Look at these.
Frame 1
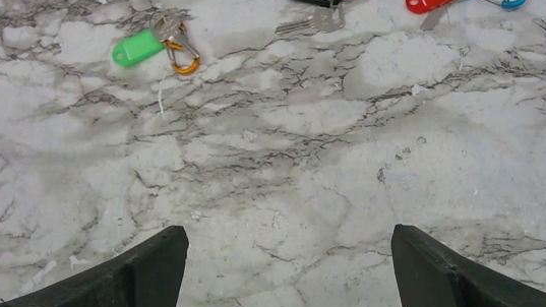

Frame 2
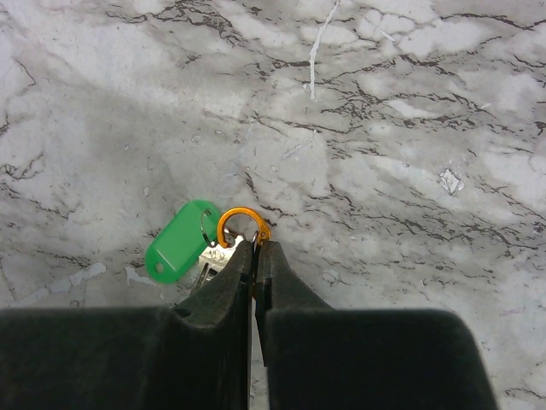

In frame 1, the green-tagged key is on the left.
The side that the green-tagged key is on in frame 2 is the left.
